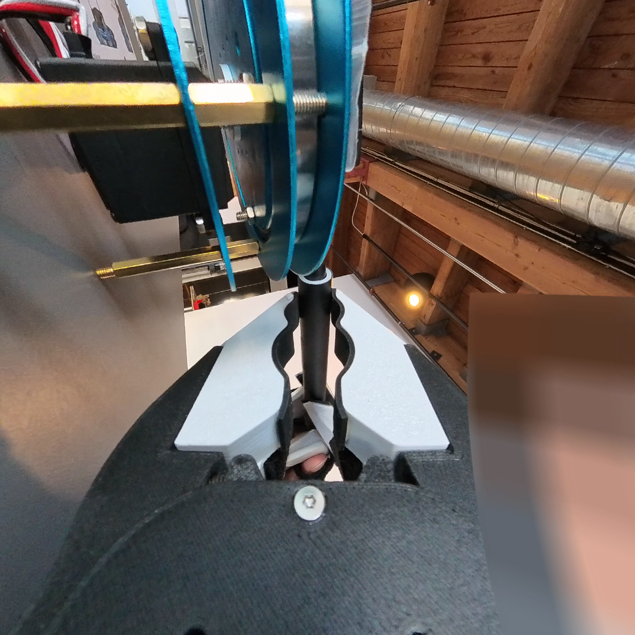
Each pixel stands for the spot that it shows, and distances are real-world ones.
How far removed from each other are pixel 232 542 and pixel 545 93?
2.54 meters

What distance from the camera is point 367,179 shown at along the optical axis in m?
2.83

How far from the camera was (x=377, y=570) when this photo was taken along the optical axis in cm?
4.2

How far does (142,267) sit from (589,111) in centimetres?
251.6

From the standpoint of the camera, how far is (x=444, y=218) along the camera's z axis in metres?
2.02

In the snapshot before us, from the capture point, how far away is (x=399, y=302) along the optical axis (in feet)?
11.05

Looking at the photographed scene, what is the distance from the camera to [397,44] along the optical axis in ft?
8.87

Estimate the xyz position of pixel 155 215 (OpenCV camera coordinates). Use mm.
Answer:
(-61, -39, 101)

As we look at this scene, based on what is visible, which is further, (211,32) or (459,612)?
(211,32)

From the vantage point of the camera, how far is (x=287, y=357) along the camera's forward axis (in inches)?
4.32

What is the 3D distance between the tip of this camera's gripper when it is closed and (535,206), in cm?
225.8

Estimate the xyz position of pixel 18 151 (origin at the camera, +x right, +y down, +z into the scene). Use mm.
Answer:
(-87, -48, 77)

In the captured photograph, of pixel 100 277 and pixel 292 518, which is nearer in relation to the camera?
pixel 292 518

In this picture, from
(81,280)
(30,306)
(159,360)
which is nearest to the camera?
(30,306)

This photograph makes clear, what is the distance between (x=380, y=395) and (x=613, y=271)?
1861 mm

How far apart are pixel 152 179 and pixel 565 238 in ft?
6.58

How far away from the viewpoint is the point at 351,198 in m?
4.09

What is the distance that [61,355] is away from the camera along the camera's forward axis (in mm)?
73

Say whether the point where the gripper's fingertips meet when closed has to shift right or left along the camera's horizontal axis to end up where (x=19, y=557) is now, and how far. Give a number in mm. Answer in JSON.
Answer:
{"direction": "left", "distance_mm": 53}

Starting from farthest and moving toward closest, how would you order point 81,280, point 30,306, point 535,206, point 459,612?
point 535,206
point 81,280
point 30,306
point 459,612

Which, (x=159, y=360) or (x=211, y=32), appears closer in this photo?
(x=211, y=32)

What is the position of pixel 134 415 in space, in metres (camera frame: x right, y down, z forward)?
(-0.072, 0.038, 0.104)

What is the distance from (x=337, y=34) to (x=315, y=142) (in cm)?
1.9

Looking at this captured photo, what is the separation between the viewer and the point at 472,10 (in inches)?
78.84

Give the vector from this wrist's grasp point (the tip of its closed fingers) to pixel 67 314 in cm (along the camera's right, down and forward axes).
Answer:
(-7.4, 1.3, -7.3)

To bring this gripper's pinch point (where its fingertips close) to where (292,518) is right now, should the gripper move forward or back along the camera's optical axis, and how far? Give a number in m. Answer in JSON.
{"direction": "back", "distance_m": 0.104}

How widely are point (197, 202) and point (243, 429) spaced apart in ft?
0.27
